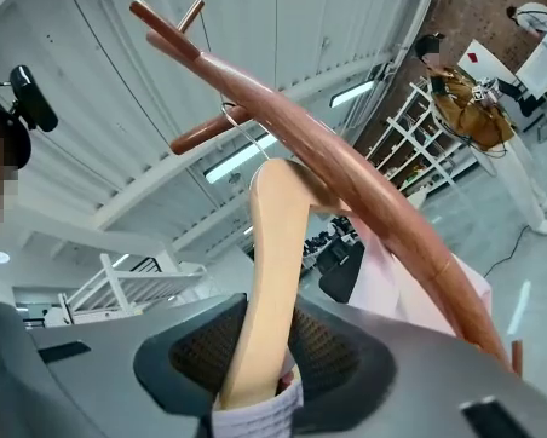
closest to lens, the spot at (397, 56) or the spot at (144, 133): The spot at (144, 133).
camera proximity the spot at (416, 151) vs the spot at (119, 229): The spot at (119, 229).
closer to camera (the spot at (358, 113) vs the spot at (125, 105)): The spot at (125, 105).
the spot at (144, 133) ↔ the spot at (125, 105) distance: 0.3 m.
